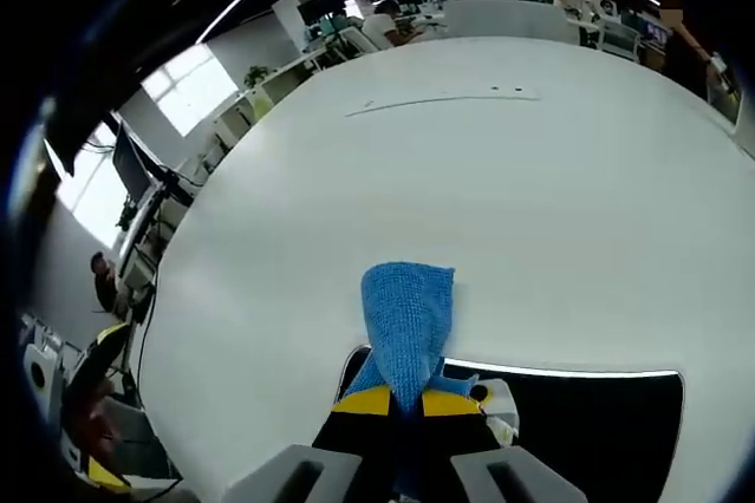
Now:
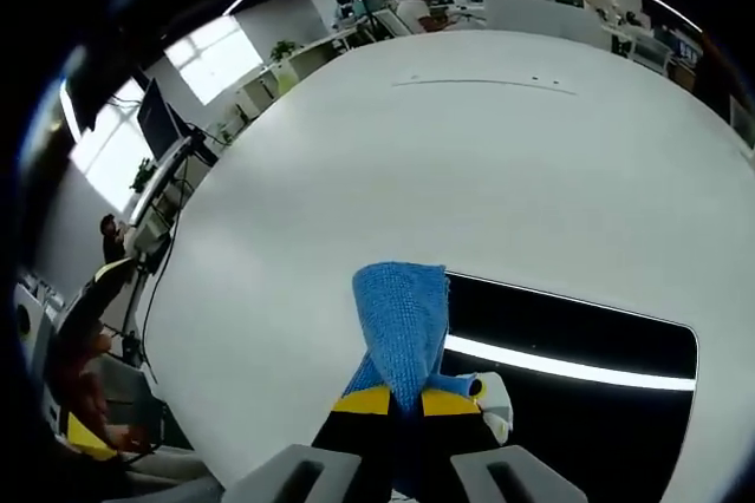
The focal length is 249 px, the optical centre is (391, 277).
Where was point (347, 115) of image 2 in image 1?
[309, 152]
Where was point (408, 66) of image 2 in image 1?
[371, 88]
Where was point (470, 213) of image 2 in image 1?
hidden
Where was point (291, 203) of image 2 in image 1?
[255, 262]
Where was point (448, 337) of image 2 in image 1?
hidden
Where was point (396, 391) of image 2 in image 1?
on the gripper
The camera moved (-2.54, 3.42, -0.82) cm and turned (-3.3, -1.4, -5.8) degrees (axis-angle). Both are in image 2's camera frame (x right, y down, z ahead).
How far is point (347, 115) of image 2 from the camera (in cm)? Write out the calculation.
Same point in image 1: (309, 152)
Lens distortion: too large to triangulate
Depth by eye: about 30.5 cm
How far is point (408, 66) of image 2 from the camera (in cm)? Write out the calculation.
Same point in image 1: (371, 88)
Lens distortion: too large to triangulate
Depth by eye: about 36.3 cm
